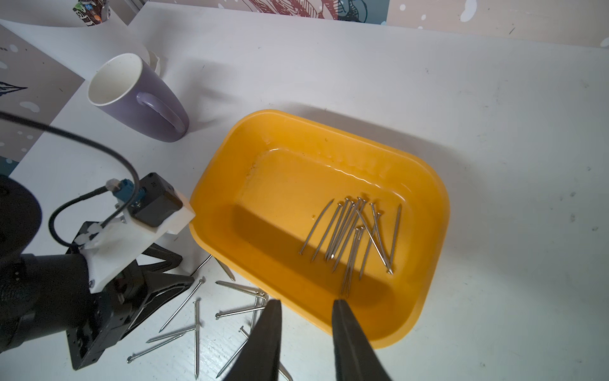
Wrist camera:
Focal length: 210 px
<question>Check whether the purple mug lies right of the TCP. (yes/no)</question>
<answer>no</answer>
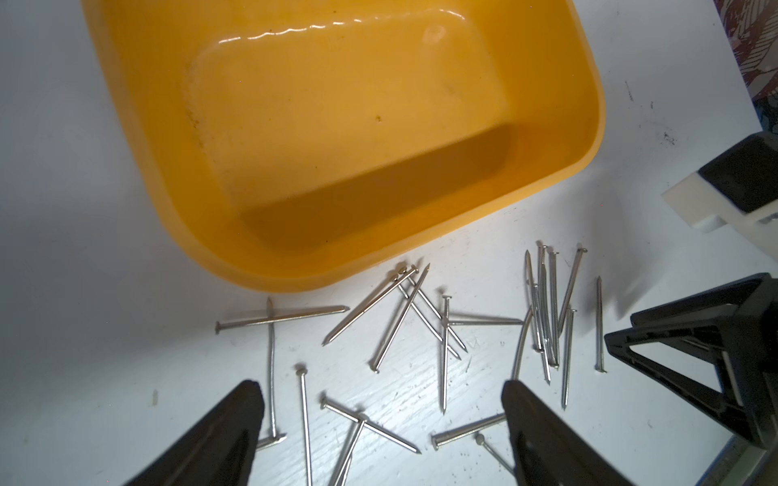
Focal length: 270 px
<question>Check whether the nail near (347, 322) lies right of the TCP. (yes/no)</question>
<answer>no</answer>
